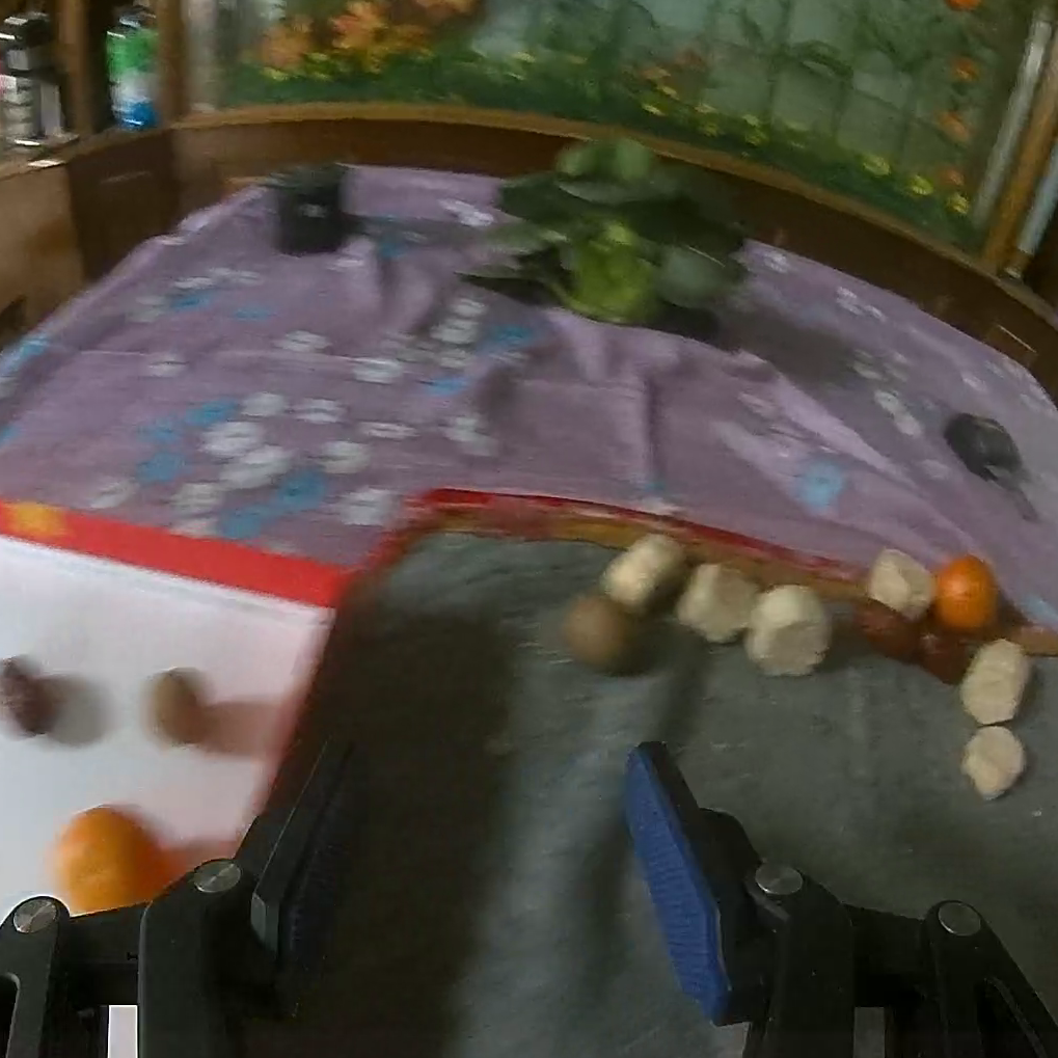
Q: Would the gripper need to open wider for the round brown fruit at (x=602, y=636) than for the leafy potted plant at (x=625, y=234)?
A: No
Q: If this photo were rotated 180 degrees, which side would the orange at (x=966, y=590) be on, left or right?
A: Left
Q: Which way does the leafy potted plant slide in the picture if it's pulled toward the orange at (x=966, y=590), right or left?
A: Right
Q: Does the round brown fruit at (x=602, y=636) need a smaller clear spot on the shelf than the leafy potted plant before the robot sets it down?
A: Yes
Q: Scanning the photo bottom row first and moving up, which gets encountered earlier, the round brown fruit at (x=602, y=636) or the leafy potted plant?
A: The round brown fruit
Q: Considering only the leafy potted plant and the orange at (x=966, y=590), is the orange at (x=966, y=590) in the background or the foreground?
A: The foreground
